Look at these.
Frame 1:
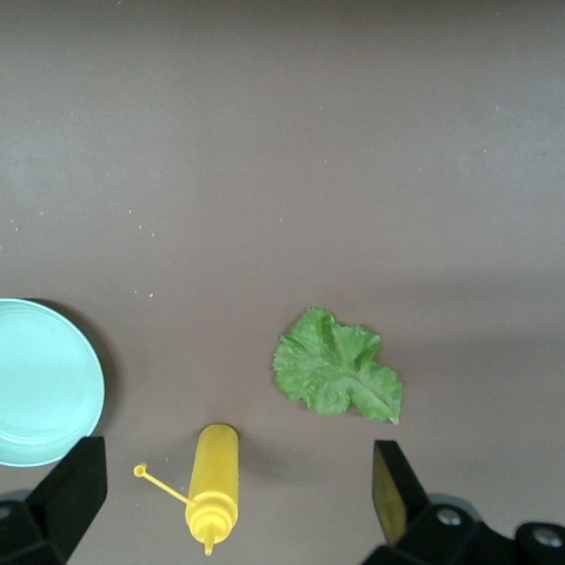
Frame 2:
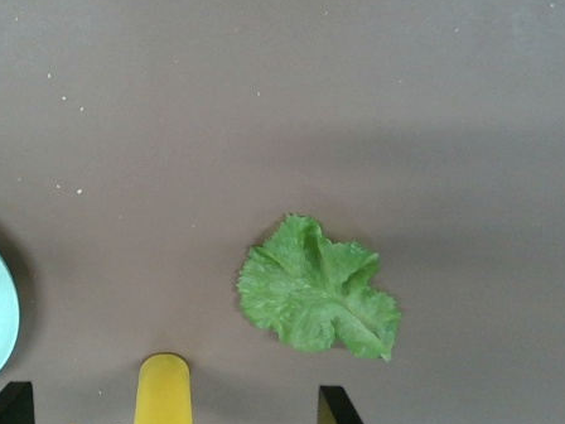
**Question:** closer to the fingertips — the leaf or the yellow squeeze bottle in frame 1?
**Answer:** The yellow squeeze bottle

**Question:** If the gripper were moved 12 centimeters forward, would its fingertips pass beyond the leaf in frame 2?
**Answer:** No

